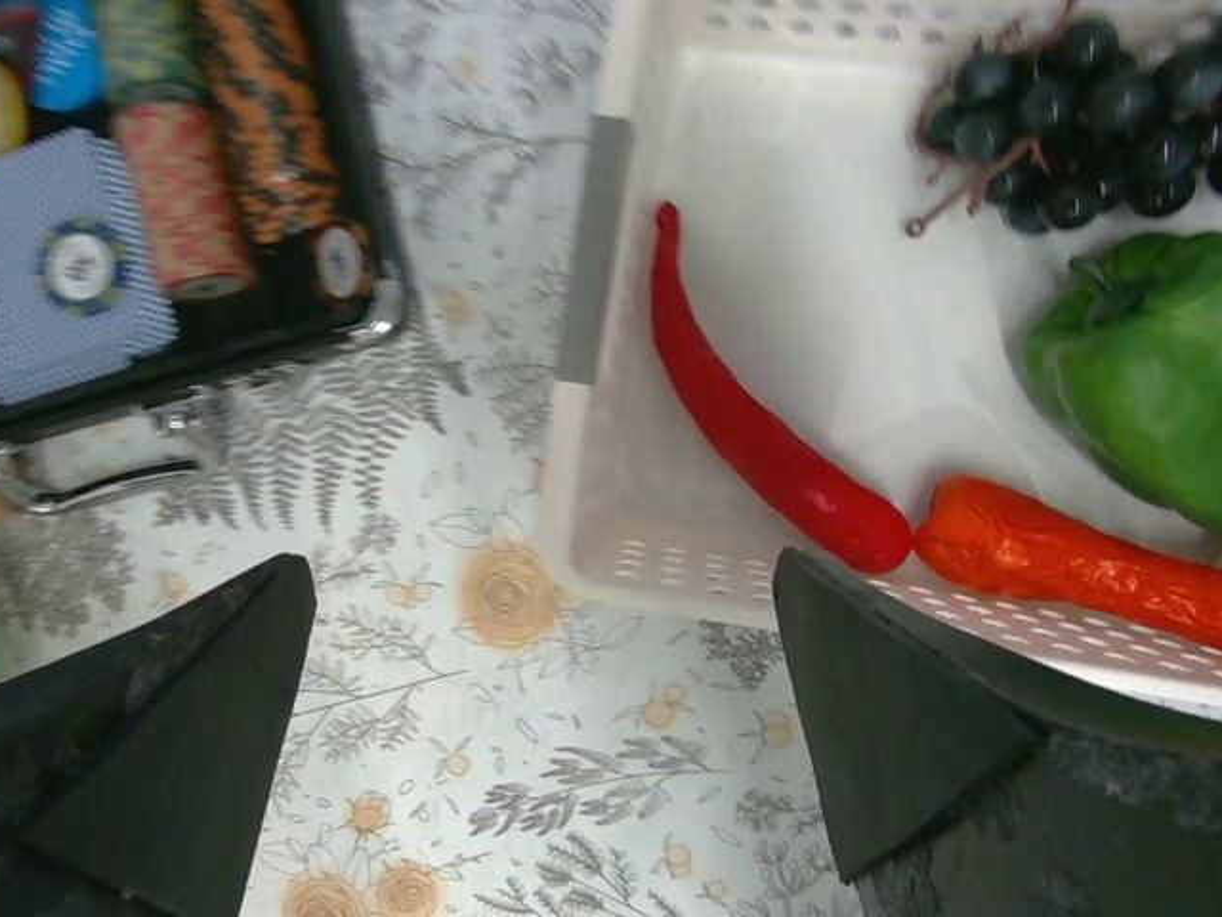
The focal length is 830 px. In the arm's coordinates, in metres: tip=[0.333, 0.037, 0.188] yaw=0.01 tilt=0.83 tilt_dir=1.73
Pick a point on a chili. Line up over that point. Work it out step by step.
Chili: at (760, 438)
Spot straight below the gripper: (624, 485)
Gap right in the image ≈ 0.051 m
Gap up in the image ≈ 0.019 m
Image right, in the arm's axes = (cos(yaw), sin(yaw)) = (cos(0.01), sin(0.01)) = (1.000, 0.010)
Image up, in the arm's axes = (-sin(yaw), cos(yaw)) = (-0.010, 1.000)
Move = gap right × image right + gap up × image up = 0.051 × (1.000, 0.010) + 0.019 × (-0.010, 1.000) = (0.051, 0.020) m
Target = tip + move = (0.333, 0.037) + (0.051, 0.020) = (0.384, 0.057) m
Distance to move = √(0.051² + 0.020²) = 0.055 m
Lined up before the move (within 0.02 m)? 0.055 ≥ 0.02, so no
